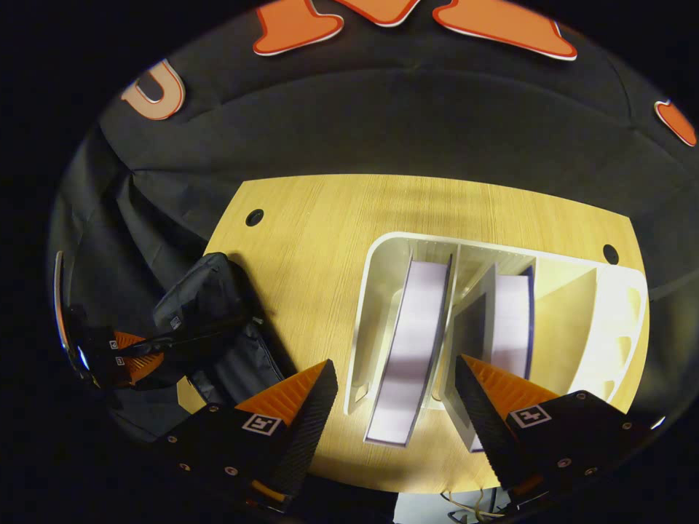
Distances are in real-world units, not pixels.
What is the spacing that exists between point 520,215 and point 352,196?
0.343 meters

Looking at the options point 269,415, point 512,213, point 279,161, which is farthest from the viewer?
point 279,161

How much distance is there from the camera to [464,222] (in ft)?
1.239

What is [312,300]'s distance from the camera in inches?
16.16

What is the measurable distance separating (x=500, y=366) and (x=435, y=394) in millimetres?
233

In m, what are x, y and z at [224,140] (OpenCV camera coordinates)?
(-0.285, -0.296, 0.389)

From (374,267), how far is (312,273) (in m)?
0.225

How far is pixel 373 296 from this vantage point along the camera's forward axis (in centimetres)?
24.6

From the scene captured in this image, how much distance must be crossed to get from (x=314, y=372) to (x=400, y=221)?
0.351m

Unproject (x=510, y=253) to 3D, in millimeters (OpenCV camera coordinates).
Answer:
(142, -10, 172)

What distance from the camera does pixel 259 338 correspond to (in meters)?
0.349

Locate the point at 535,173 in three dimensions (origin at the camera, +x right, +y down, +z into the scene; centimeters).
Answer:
(32.4, -18.9, 29.2)

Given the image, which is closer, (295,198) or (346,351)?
(346,351)

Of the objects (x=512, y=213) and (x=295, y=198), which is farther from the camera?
(x=295, y=198)

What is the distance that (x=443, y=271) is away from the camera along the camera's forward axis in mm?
157

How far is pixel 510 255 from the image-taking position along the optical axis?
0.176m

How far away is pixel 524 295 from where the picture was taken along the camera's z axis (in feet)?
0.399

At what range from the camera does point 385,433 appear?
0.116 meters

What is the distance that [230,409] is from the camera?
74mm

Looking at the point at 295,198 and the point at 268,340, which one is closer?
the point at 268,340

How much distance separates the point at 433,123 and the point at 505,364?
1.157 feet

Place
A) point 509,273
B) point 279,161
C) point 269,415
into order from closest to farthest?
point 269,415 → point 509,273 → point 279,161

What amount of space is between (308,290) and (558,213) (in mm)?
525
